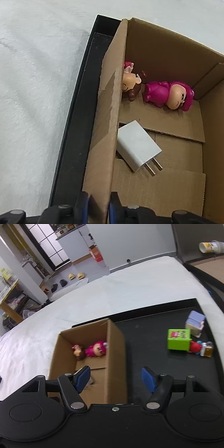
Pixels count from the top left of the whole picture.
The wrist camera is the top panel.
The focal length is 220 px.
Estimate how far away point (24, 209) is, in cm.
19.7
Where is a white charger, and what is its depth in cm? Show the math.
Location: (137, 149)
Edges: (125, 161), (152, 138)
Size in the image = √((152 − 125)² + (161 − 138)²) = 35 px
Actual size ≈ 3.6 cm
Depth = focal length × actual size / size in the image = 220 × 3.6 / 35 = 22.6 cm
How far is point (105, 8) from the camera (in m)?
0.324
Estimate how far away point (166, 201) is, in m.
0.218
